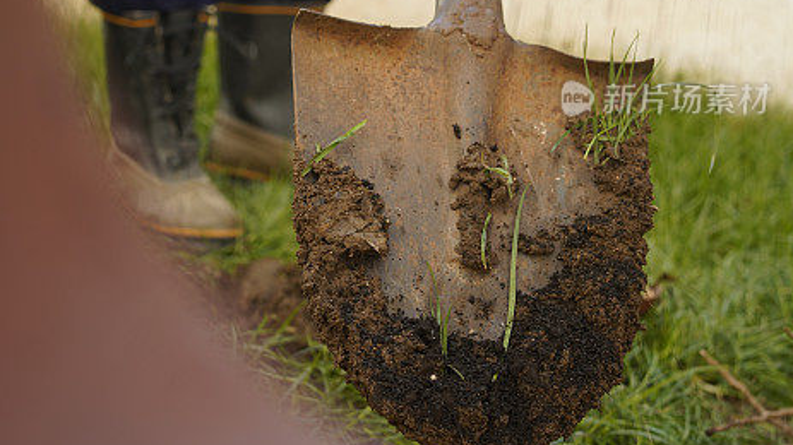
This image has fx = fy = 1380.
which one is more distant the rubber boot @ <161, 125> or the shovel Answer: Looks like the rubber boot.
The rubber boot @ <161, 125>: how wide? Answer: Just about 0.11 m.
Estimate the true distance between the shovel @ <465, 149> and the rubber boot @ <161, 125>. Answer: Around 0.70 m.
